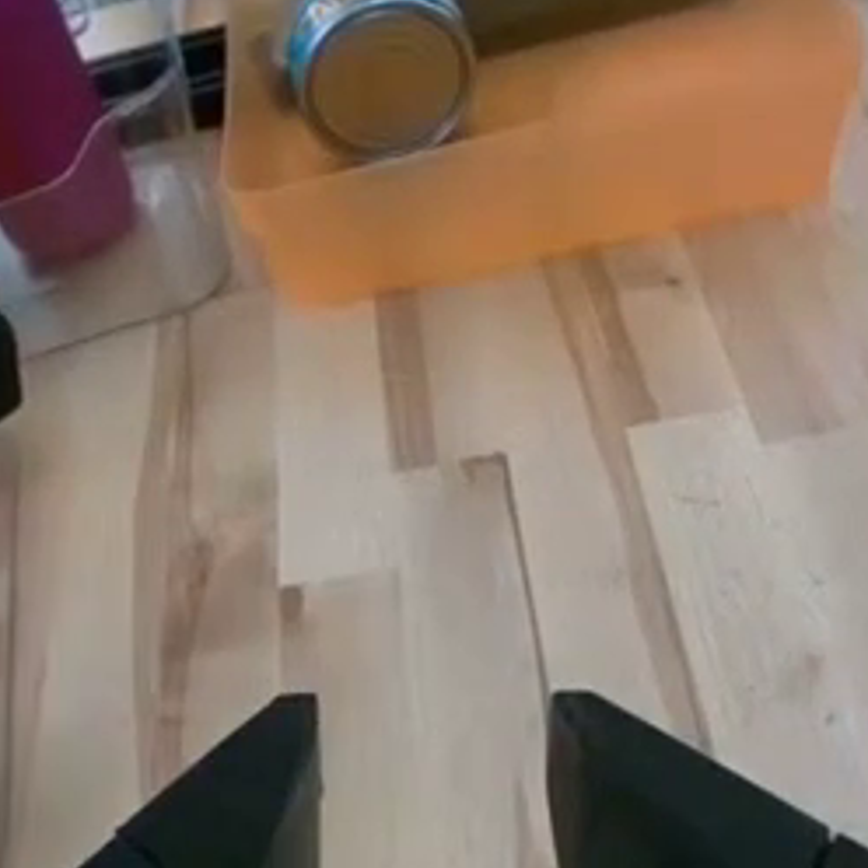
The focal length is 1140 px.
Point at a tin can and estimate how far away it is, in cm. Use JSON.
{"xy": [376, 40], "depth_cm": 50.1}
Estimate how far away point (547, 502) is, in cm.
40.3
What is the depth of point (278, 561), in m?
0.42
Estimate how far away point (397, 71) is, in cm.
51.2
